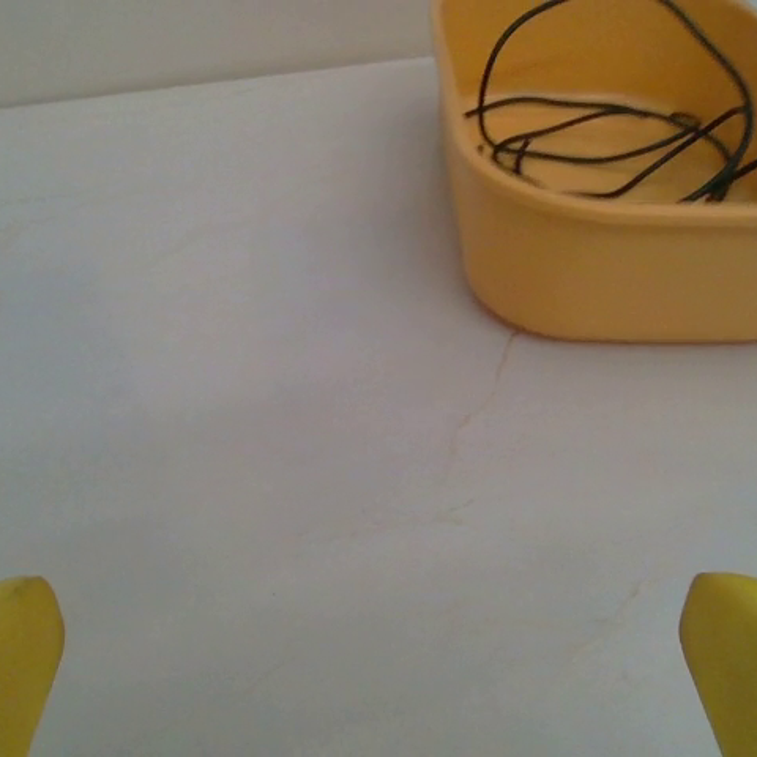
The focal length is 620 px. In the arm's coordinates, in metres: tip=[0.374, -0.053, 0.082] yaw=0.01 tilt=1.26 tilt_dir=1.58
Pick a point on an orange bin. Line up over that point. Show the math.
Orange bin: at (753, 267)
Where the gripper would land: (369, 748)
Error right in the picture ≈ 0.121 m
Error up in the picture ≈ 0.120 m
Picture right, in the arm's axes = (cos(yaw), sin(yaw)) = (cos(0.01), sin(0.01)) = (1.000, 0.010)
Picture up, in the arm's axes = (-sin(yaw), cos(yaw)) = (-0.010, 1.000)
Move = error right × picture right + error up × picture up = 0.121 × (1.000, 0.010) + 0.120 × (-0.010, 1.000) = (0.120, 0.121) m
Target = tip + move = (0.374, -0.053) + (0.120, 0.121) = (0.494, 0.068) m
Length of the move = √(0.120² + 0.121²) = 0.170 m
Lined up before the move (within 0.02 m)? 0.170 ≥ 0.02, so no
